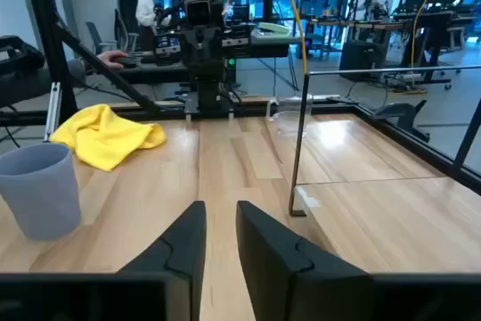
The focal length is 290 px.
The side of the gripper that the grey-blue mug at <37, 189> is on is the left.
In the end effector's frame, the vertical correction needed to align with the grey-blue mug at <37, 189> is 8.4 cm down.
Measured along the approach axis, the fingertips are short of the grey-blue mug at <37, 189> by 19.2 cm.
